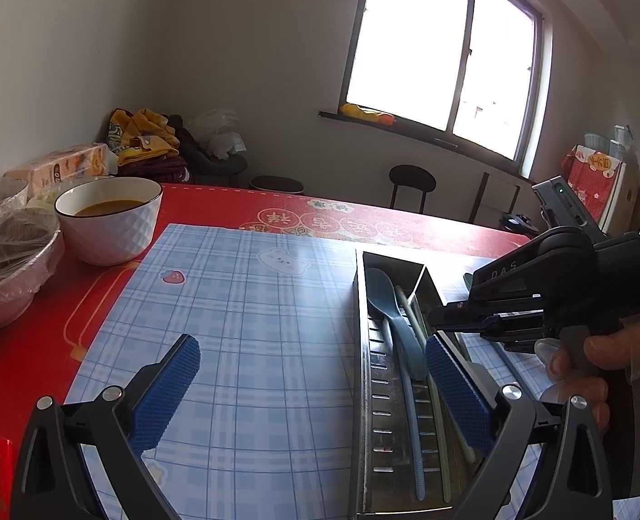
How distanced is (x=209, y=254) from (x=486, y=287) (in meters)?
0.299

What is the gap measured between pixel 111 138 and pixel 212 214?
0.565m

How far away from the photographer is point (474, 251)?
52.6 cm

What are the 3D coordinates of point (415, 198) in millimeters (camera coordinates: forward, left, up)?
(1377, -498, 317)

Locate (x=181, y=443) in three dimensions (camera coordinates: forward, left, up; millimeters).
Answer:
(132, 86, -116)

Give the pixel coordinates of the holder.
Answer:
(372, 361)

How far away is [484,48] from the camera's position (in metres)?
1.145

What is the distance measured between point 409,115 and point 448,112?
0.267 m

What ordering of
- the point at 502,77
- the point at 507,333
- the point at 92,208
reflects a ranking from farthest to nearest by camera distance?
the point at 502,77 → the point at 92,208 → the point at 507,333

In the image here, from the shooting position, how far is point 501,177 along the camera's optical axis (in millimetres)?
1444

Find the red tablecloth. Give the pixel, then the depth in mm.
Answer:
(222, 202), 488 mm

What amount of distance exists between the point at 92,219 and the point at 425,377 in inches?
13.81

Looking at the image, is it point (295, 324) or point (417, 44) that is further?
point (417, 44)

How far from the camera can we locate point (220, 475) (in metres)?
0.122

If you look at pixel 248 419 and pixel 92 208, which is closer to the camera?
pixel 248 419

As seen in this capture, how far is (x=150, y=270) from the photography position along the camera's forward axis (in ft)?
0.905

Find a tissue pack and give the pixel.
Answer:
(67, 166)

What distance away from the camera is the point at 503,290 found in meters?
0.152

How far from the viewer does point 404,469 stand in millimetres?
143

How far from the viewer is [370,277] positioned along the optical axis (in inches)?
12.55
